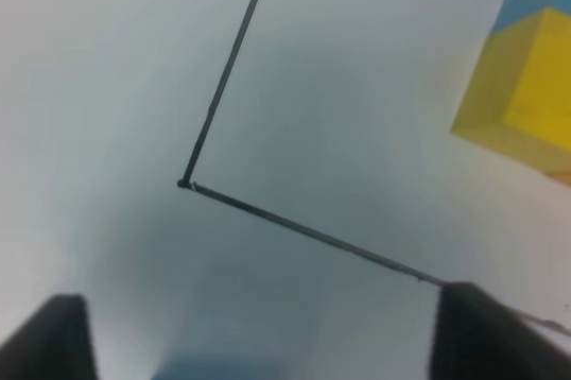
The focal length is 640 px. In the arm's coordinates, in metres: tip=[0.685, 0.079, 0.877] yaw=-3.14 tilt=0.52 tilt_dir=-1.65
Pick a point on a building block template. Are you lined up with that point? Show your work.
Building block template: at (524, 84)
Spot straight below the gripper: (214, 279)
Gap right in the picture: about 0.093 m
Gap up in the picture: about 0.063 m
Picture right, in the arm's axes = (cos(yaw), sin(yaw)) = (cos(-3.14), sin(-3.14)) = (-1.000, -0.002)
Picture up, in the arm's axes = (-sin(yaw), cos(yaw)) = (0.002, -1.000)
Move = gap right * picture right + gap up * picture up = 0.093 * (-1.000, -0.002) + 0.063 * (0.002, -1.000) = (-0.093, -0.063) m
New position = tip + move = (0.685, 0.079) + (-0.093, -0.063) = (0.592, 0.016) m
Length of the move = sqrt((-0.093)^2 + (-0.063)^2) = 0.112 m
Lined up (within 0.02 m)? 0.112 >= 0.02, so no
